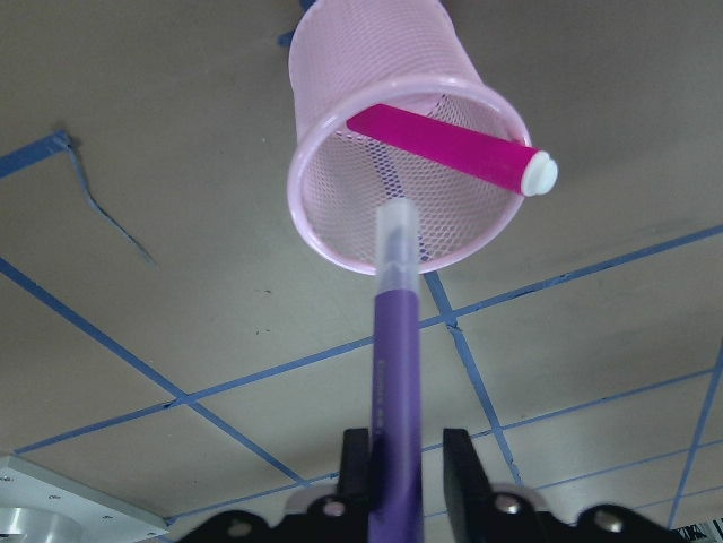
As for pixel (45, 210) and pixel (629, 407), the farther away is pixel (629, 407).
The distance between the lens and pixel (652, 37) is 10.3 inches.
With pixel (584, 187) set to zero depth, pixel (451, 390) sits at 6.9 inches.
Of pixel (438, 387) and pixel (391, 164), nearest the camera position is pixel (391, 164).
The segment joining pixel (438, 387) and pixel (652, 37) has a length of 13.3 inches.
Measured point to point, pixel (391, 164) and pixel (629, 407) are 19.2 inches apart.
